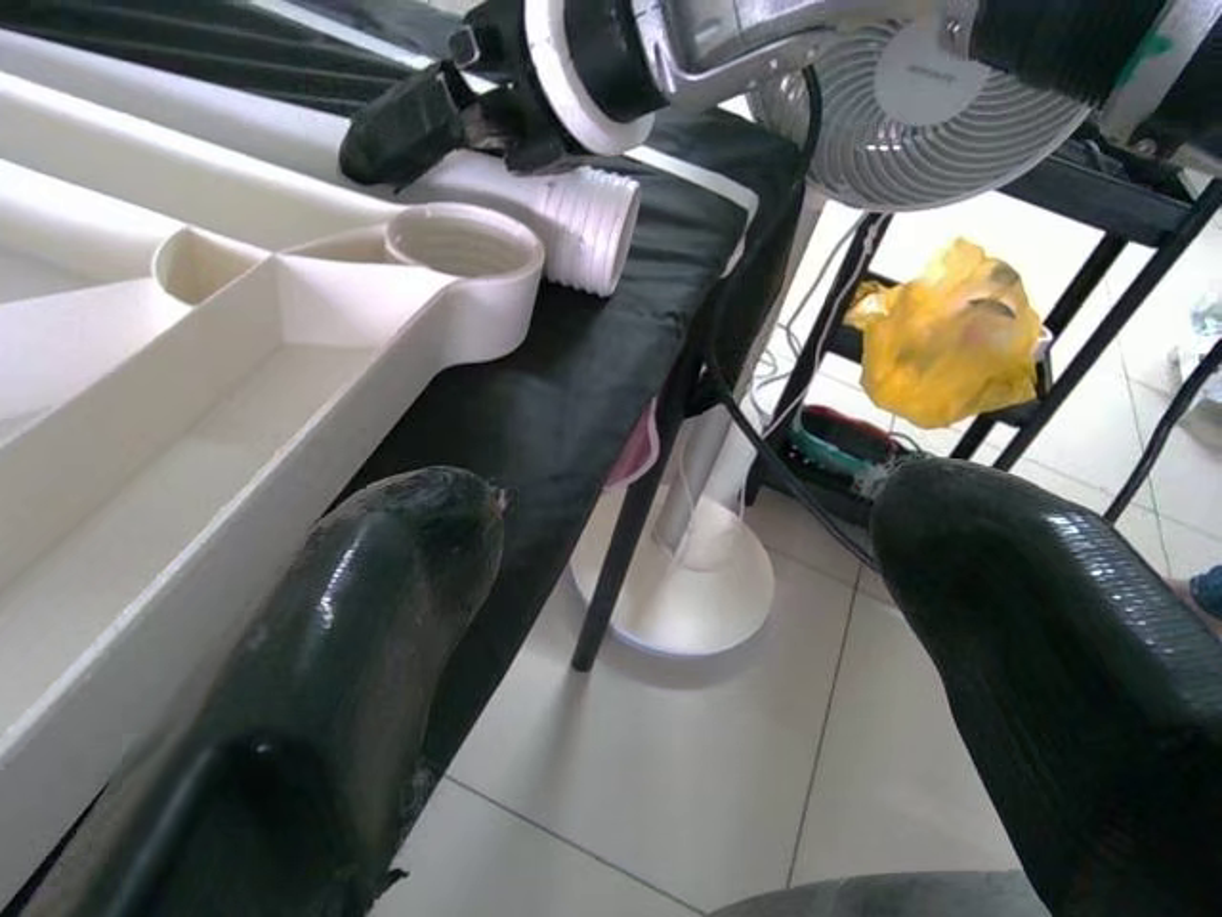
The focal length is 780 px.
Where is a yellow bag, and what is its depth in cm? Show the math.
Location: (948, 327)
Endpoints: (924, 267), (970, 415)
Apparent span = sqrt((970 - 924)^2 + (415 - 267)^2) = 155 px
Real span ≈ 21.1 cm
Depth = focal length * real span / apparent span = 780 * 21.1 / 155 = 106.2 cm
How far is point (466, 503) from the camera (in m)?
0.091
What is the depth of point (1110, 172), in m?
0.877
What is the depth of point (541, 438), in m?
0.252
